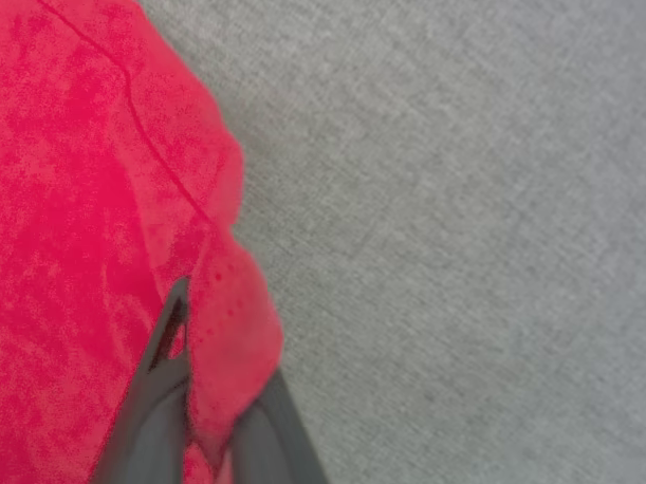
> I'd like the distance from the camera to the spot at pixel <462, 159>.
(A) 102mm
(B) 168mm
(B) 168mm
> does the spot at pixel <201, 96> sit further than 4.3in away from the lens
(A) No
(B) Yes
(B) Yes
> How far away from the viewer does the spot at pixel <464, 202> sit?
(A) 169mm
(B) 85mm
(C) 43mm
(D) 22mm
(A) 169mm
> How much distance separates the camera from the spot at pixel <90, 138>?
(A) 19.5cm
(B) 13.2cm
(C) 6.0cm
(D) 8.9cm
(B) 13.2cm
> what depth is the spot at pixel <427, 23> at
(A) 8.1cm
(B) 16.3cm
(B) 16.3cm
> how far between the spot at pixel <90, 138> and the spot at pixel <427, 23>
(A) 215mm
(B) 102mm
(B) 102mm
